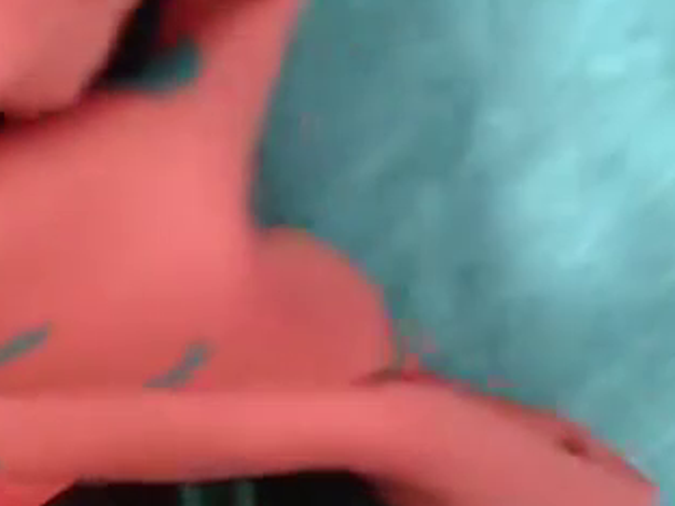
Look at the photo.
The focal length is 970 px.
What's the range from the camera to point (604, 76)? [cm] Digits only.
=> 10.5
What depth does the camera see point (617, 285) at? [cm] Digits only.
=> 11.5
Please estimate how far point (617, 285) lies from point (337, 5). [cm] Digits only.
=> 4.6
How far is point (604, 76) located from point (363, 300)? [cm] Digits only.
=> 3.5
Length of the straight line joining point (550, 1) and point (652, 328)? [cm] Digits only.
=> 4.2
